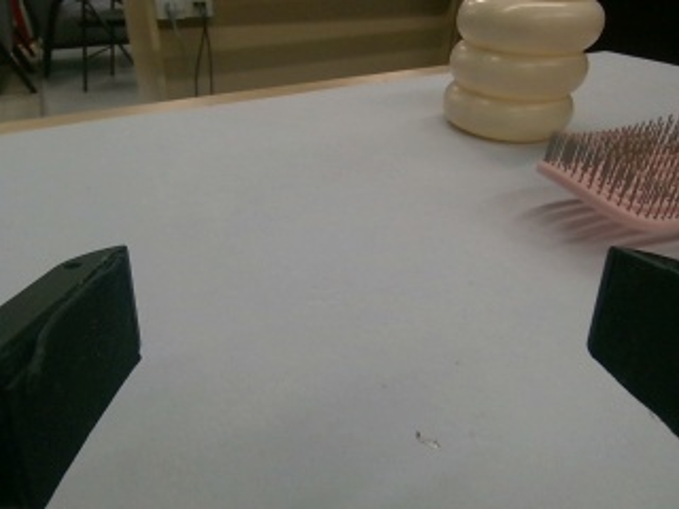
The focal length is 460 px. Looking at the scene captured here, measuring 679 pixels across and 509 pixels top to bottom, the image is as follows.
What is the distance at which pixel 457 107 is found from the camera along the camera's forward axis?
37.9 centimetres

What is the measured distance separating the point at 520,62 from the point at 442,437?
287mm

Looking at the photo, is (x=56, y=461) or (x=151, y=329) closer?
(x=56, y=461)

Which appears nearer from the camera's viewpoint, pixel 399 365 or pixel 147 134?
pixel 399 365

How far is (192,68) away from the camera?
58.69 inches

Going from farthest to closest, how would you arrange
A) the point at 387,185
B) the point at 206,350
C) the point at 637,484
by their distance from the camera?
the point at 387,185 → the point at 206,350 → the point at 637,484

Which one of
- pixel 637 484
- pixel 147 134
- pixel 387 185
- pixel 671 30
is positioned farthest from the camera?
pixel 671 30

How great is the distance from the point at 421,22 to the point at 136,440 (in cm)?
195.5

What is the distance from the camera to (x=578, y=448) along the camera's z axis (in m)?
0.153

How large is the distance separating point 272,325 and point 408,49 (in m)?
1.877

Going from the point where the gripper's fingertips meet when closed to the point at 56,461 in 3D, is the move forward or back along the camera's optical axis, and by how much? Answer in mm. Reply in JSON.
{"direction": "back", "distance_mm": 49}

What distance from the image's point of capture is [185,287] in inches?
8.26

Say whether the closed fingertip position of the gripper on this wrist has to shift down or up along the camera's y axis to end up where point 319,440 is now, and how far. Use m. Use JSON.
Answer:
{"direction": "down", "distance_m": 0.059}

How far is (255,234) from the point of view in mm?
250

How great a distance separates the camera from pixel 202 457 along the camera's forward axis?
14.2 centimetres

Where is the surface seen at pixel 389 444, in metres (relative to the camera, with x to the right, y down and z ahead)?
(0.016, 0.062, 0.150)

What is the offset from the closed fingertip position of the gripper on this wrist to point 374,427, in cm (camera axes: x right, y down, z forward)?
(0.8, 5.6, 4.3)

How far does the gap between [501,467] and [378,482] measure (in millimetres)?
39

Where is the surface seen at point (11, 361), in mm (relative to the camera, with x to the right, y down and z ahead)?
(-41, 14, 56)

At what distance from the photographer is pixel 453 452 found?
0.489ft

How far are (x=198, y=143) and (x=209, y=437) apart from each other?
0.867ft

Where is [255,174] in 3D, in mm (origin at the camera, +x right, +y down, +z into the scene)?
(-58, -54, 312)

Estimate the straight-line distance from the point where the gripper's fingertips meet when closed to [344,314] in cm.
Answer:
9.1

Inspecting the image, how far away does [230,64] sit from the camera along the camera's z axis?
154.3 centimetres

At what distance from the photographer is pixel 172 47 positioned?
1433 mm

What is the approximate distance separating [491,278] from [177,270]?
0.500 ft

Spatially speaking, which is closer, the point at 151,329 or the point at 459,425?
the point at 459,425
